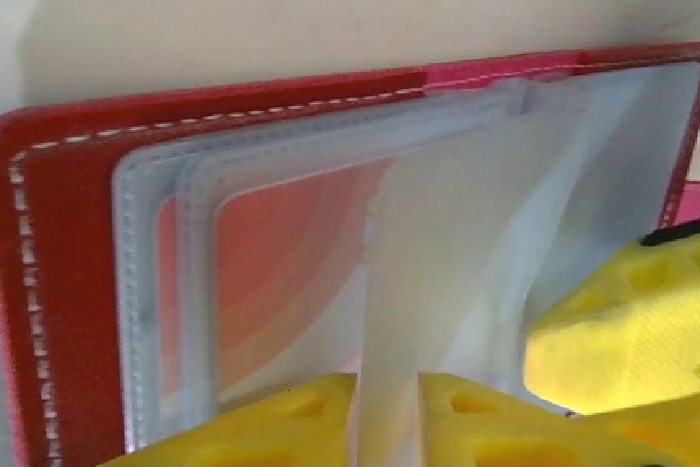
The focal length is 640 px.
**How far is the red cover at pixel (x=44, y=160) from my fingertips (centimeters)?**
approx 5.8 centimeters

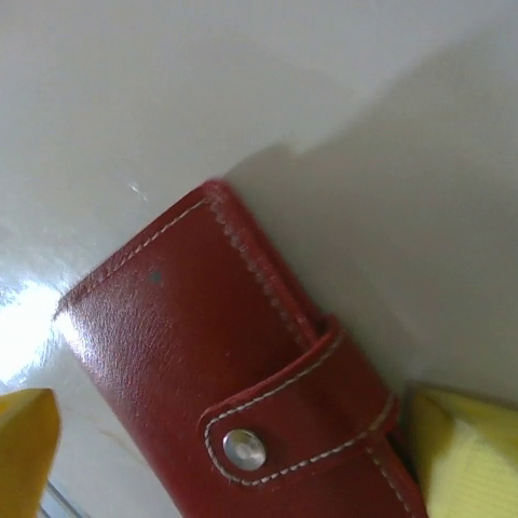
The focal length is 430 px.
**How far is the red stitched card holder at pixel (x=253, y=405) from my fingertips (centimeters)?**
approx 1.0 centimeters

